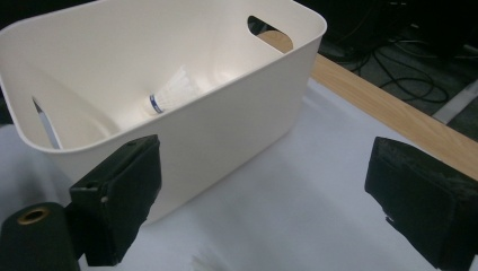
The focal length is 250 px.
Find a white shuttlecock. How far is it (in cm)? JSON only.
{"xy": [179, 92], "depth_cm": 36.3}
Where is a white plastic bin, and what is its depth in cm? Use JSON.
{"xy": [90, 55], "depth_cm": 27.1}
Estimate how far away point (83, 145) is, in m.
0.259
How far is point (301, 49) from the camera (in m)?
0.204
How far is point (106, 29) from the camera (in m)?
0.266
